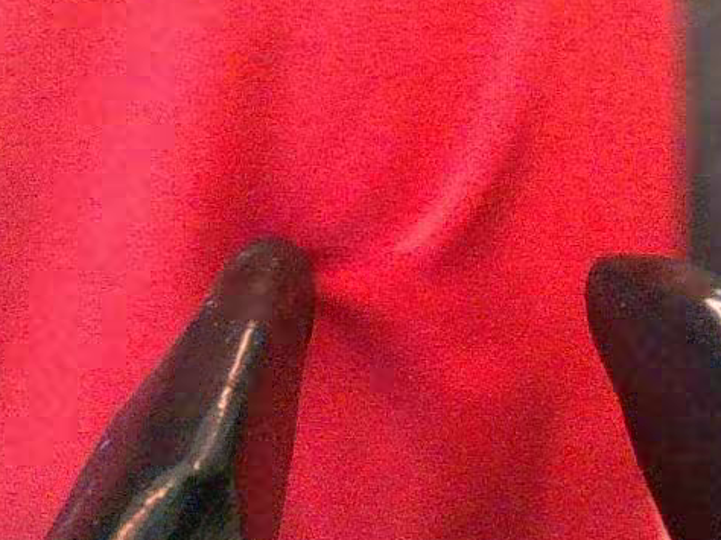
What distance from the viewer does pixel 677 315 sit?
7.3cm

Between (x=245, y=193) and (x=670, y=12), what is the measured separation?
9.6 centimetres

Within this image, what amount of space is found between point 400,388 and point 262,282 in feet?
0.122

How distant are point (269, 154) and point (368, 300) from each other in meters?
0.029

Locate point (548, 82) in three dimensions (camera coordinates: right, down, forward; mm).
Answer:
(34, -34, 108)

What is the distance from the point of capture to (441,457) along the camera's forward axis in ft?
0.345

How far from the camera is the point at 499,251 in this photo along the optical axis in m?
0.108

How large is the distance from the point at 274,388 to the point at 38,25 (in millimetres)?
68

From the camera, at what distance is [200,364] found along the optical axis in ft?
0.219

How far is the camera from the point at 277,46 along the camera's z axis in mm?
97

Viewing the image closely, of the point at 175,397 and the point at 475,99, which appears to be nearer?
the point at 175,397

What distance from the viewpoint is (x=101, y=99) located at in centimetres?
9.5

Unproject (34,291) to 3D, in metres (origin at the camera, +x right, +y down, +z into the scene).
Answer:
(-0.052, 0.003, 0.098)

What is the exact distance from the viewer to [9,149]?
94 mm

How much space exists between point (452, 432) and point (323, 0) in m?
0.076

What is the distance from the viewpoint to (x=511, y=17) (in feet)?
0.344

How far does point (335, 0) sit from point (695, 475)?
0.086 metres

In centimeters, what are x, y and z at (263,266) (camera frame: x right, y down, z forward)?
(-1.3, 0.0, 8.4)

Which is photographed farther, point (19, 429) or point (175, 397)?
point (19, 429)

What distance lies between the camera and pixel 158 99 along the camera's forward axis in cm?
9.4
